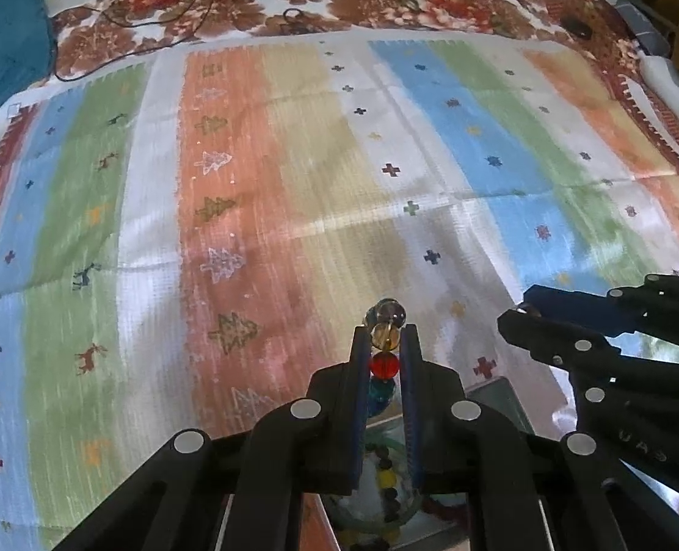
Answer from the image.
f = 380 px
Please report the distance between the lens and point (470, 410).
75 millimeters
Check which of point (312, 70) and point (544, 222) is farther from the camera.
Point (312, 70)
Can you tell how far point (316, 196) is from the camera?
375 millimeters
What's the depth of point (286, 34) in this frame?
571 millimeters
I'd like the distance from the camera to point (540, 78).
574 millimeters
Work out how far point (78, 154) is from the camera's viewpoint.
390 millimeters
